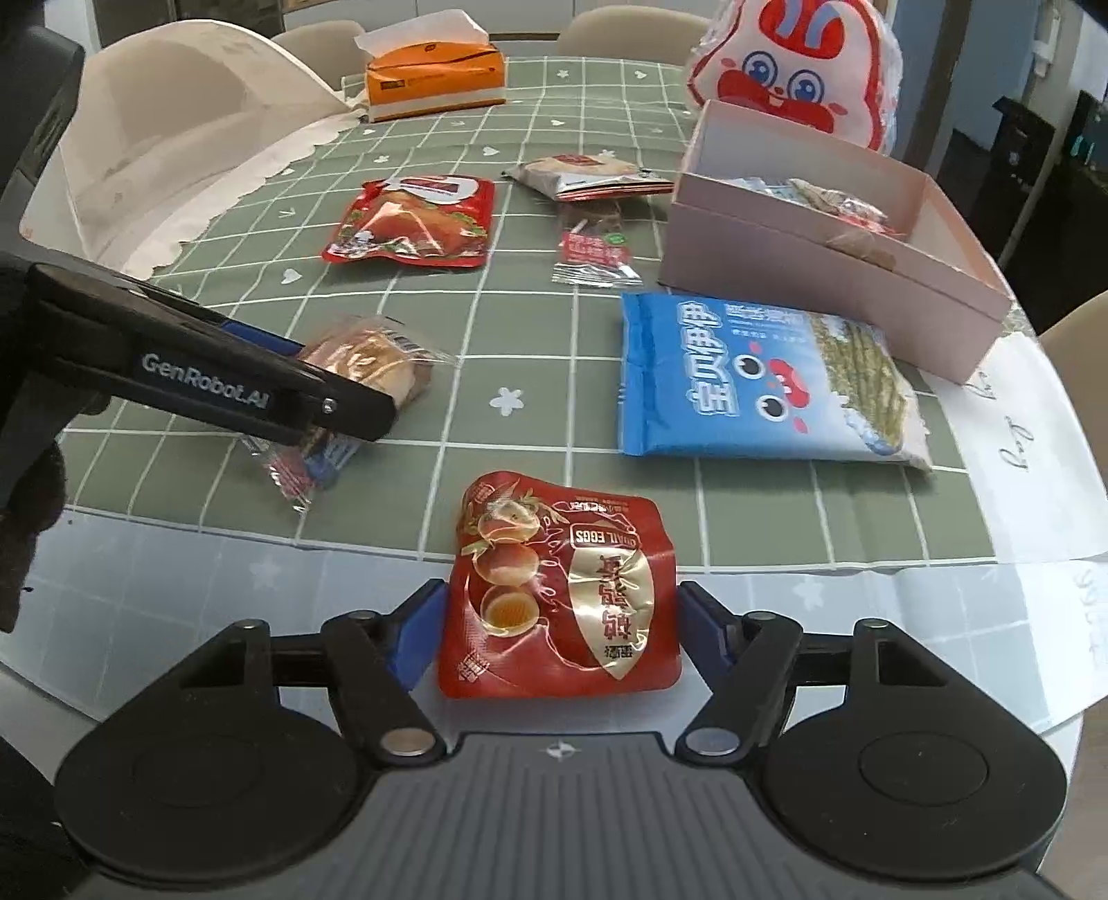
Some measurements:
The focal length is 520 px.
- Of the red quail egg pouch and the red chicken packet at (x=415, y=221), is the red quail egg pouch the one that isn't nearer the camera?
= no
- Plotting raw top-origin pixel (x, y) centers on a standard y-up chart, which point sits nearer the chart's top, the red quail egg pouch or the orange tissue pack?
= the red quail egg pouch
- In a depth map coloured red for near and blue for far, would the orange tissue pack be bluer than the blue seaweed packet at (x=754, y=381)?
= yes
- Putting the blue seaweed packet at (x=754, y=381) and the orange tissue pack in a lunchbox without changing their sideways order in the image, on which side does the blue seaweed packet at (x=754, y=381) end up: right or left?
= right
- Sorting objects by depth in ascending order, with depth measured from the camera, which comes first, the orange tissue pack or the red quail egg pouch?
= the red quail egg pouch
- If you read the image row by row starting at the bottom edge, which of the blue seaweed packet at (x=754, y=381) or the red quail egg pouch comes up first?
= the red quail egg pouch
